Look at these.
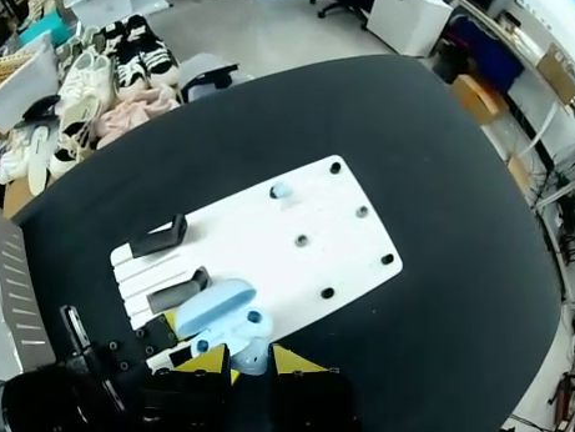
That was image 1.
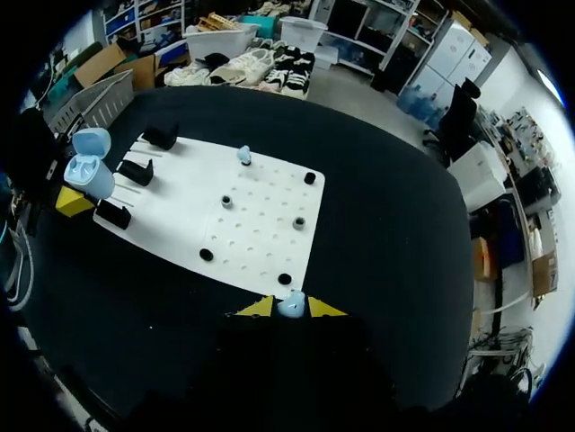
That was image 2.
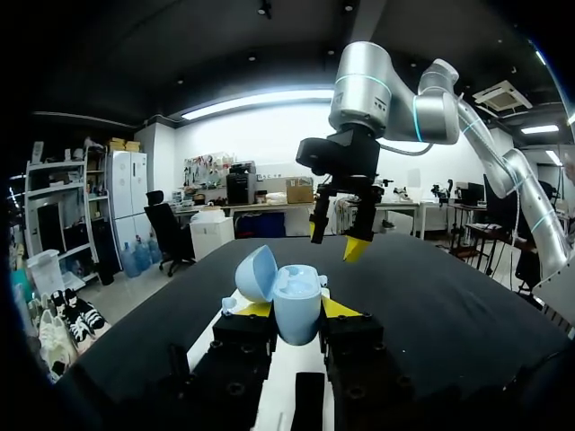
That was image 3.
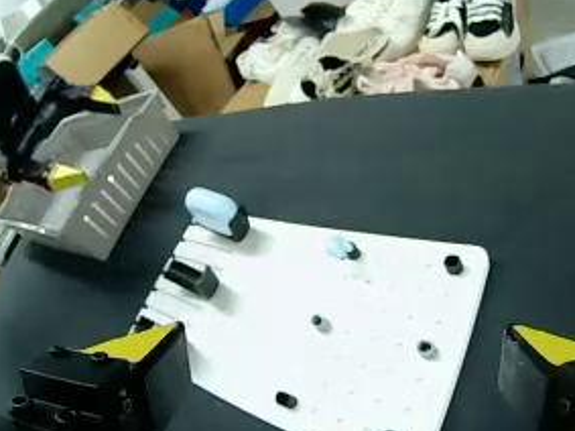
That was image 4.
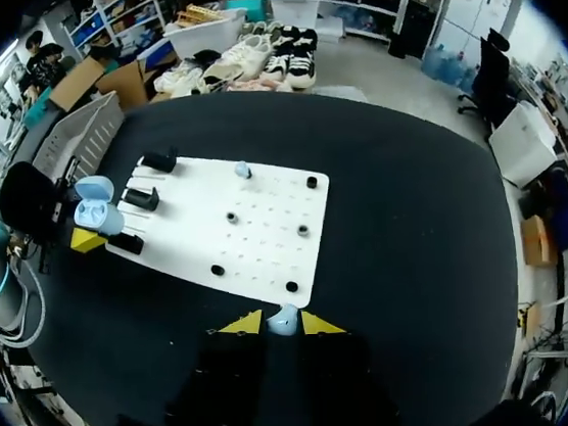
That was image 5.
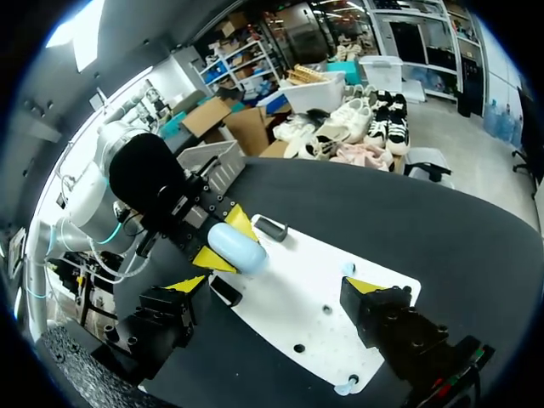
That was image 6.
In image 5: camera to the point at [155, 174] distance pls 278 mm
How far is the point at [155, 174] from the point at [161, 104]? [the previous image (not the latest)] 213 mm
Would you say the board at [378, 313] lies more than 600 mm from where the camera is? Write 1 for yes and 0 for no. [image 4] 0
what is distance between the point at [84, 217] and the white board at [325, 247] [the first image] 304 mm
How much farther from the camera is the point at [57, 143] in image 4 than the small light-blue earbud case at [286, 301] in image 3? 655 mm
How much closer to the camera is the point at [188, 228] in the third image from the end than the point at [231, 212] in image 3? 2265 mm
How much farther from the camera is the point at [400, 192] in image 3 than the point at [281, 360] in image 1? 2192 mm
